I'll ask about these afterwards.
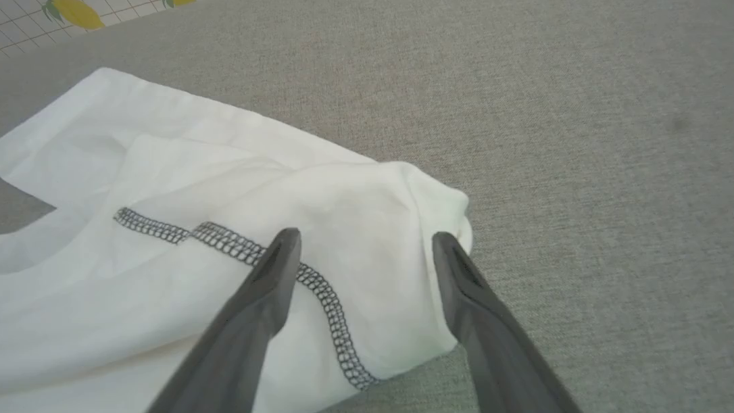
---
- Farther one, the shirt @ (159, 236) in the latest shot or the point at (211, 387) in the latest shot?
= shirt @ (159, 236) in the latest shot
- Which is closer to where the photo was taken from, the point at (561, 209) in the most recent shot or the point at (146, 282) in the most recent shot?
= point at (146, 282) in the most recent shot
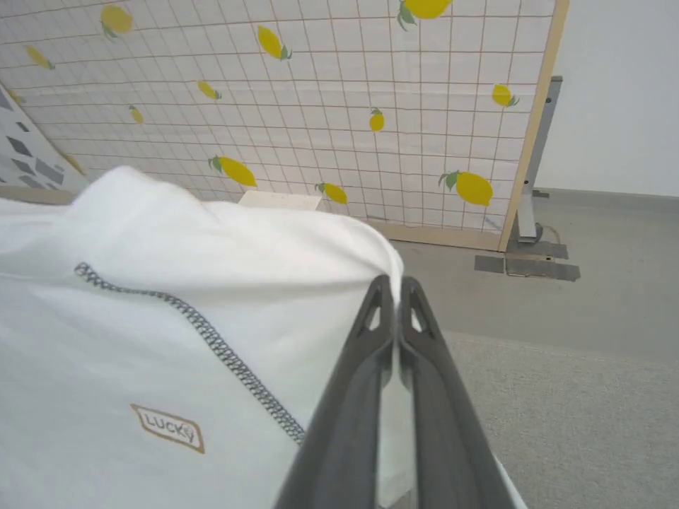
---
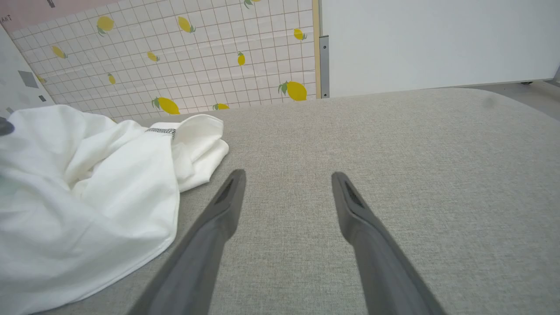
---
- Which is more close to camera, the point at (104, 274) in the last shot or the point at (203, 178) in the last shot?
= point at (104, 274) in the last shot
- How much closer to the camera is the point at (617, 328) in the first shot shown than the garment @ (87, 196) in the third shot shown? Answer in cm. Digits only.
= 4.8
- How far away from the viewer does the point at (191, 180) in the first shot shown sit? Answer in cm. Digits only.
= 14.9
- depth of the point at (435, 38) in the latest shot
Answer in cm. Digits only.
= 91.0
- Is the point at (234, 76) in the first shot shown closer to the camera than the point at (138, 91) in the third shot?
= Yep
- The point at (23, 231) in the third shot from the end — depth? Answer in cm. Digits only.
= 16.9
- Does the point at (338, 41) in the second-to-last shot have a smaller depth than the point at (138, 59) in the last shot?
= Yep
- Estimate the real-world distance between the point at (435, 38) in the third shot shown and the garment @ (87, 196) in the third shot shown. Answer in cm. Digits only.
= 123.2
